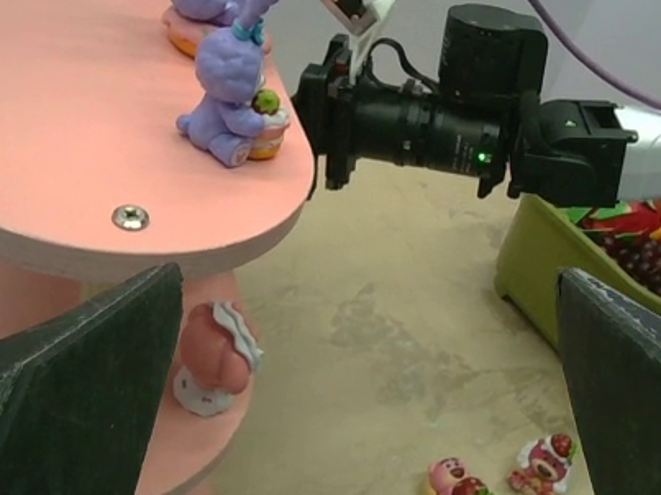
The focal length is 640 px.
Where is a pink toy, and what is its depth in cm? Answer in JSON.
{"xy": [220, 354], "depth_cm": 34.1}
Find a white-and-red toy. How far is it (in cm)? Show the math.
Location: (545, 461)
Endpoints: (518, 455), (567, 479)
Apparent size = sqrt((567 - 518)^2 + (479 - 455)^2) = 55 px
Physical size: about 4.8 cm
Depth = focal length * physical size / apparent size = 640 * 4.8 / 55 = 55.9 cm
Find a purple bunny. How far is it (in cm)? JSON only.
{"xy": [223, 125], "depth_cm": 28.3}
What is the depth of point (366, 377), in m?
0.669
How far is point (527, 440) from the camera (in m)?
0.664
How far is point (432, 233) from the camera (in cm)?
91.8
